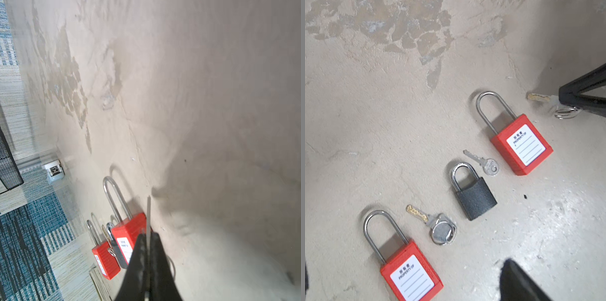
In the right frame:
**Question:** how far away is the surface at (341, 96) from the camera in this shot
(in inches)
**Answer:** 10.2 in

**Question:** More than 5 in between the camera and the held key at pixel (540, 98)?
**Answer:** Yep

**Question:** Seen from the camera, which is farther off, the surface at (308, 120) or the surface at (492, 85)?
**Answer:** The surface at (492, 85)

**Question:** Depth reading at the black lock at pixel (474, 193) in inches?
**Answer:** 10.5 in

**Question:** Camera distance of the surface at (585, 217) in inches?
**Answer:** 11.9 in

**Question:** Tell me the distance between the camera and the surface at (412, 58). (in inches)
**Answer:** 11.1 in

